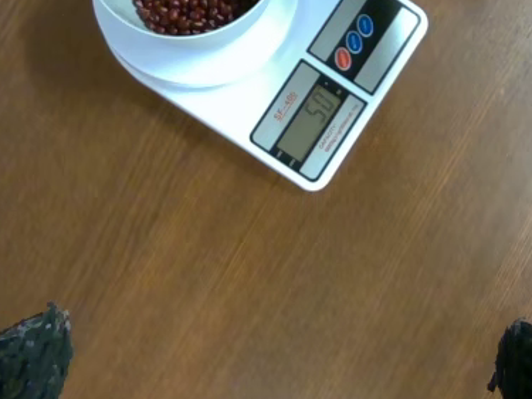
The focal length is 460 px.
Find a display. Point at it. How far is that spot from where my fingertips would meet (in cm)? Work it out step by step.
Where the fingertips would meet: pixel (287, 344), depth: about 9.5 cm
Display: pixel (321, 107), depth: about 32.0 cm
Forward = object depth - fingertip depth = 32.0 - 9.5 = 22.5 cm
Right of the fingertips: about 2.1 cm
Down from the fingertips: about -8.5 cm
Straight-line distance = sqrt(forward^2 + right^2 + down^2) = sqrt(22.5^2 + 2.1^2 + (-8.5)^2) = 24.1 cm
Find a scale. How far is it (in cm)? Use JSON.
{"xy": [285, 88], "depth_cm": 31.9}
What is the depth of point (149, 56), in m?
0.305
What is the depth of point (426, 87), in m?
0.337
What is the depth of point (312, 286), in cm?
32.5
